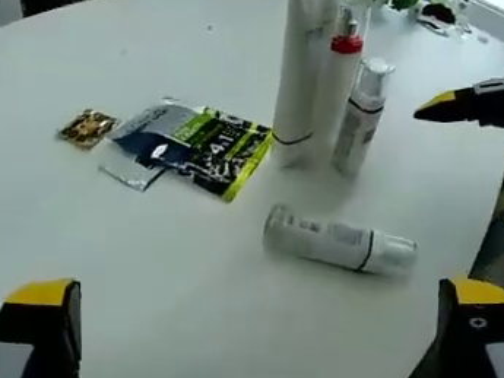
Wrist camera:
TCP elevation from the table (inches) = 3.8
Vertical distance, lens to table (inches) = 8.4
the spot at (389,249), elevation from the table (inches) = 1.1
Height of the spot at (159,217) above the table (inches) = 0.0
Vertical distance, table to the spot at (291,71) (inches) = 4.3
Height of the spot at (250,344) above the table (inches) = 0.0
